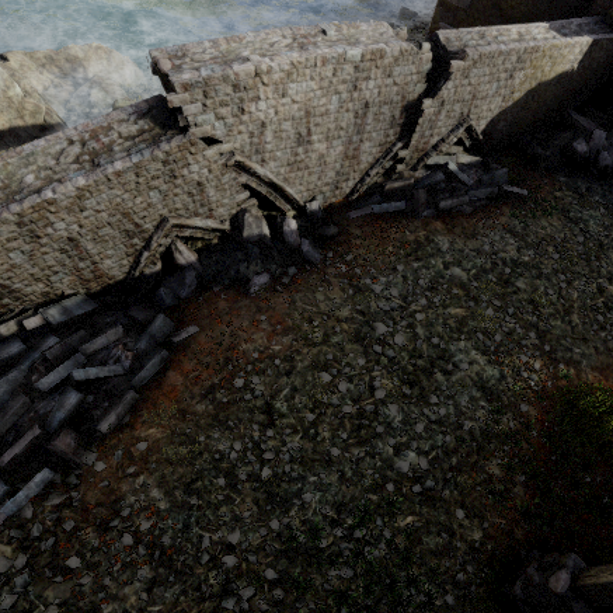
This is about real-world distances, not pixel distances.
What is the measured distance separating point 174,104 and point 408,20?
14421mm

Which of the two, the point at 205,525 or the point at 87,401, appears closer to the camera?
the point at 205,525

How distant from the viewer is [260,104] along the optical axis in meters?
7.14

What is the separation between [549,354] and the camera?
780 centimetres

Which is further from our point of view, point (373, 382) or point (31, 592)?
point (373, 382)

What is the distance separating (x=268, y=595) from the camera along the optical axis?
5409 mm

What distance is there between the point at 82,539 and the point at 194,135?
5.63 meters

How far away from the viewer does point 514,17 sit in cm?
1229

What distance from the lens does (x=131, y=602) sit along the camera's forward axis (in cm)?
533

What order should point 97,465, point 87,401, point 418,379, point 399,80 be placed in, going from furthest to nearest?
point 399,80
point 418,379
point 87,401
point 97,465

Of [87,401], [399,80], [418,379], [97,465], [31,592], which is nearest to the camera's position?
[31,592]

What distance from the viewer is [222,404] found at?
6860 millimetres

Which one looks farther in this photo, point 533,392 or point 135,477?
point 533,392

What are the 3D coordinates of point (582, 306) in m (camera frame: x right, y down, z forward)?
(5.58, 0.01, 8.50)

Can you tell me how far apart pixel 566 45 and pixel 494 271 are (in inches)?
186

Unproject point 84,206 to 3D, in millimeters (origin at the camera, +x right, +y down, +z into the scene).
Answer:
(-2948, -1290, 6712)

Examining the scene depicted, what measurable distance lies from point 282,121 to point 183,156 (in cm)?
168

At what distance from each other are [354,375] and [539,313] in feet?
13.1

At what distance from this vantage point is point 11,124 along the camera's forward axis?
1134 cm

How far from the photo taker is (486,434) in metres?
6.83

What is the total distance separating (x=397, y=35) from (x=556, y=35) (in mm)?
4053

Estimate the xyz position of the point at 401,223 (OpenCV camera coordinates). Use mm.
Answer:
(1990, -1636, 9229)

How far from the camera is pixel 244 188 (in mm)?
8491
